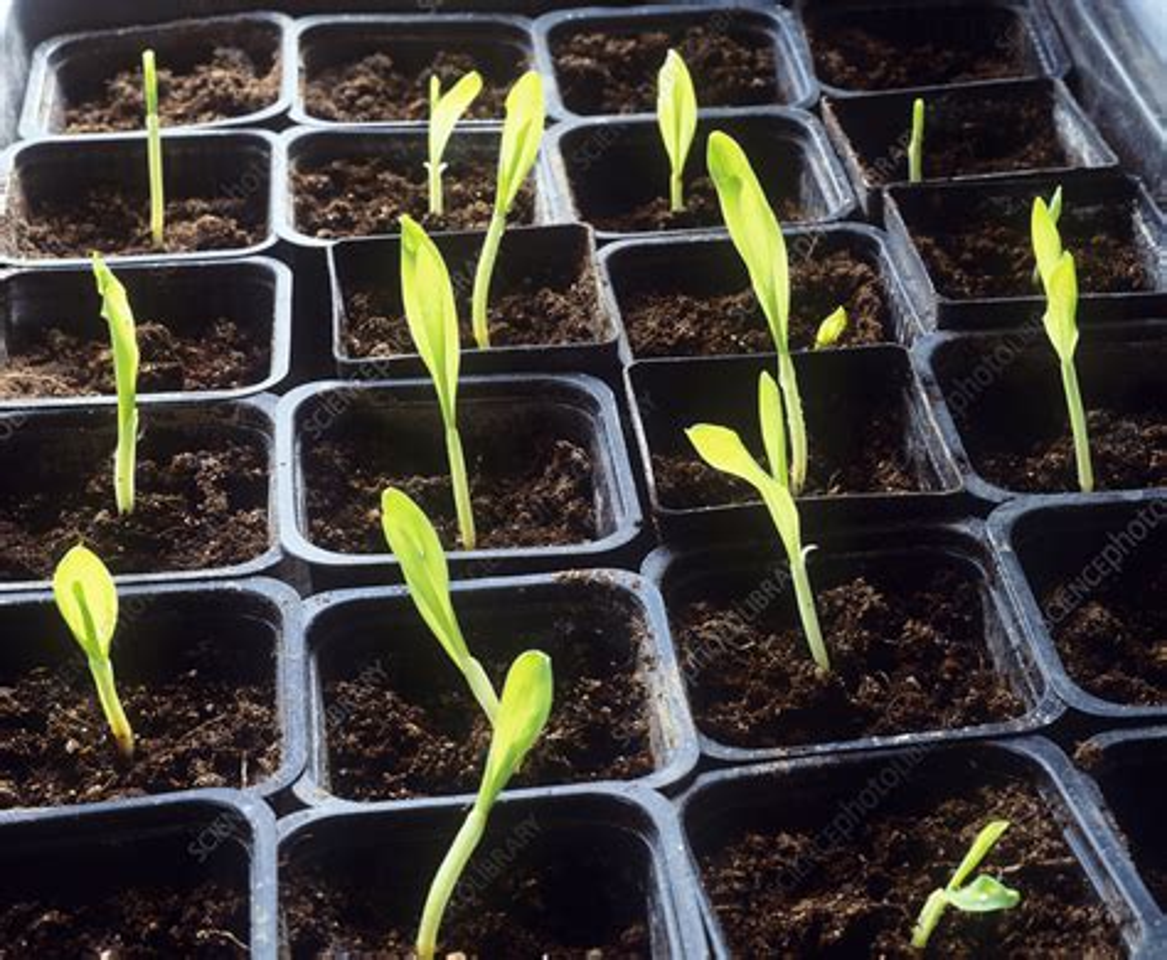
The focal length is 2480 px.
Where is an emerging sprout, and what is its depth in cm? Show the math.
Position in the image: (761, 274)
Edge pixels: (725, 134), (801, 491)
Span in the image = √((801 - 725)² + (491 - 134)²) = 365 px
Real span ≈ 8.5 cm
Depth = focal length × real span / span in the image = 2480 × 8.5 / 365 = 57.8 cm
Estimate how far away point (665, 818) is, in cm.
53.8
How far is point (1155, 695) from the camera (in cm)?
58.6
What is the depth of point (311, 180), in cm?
74.9
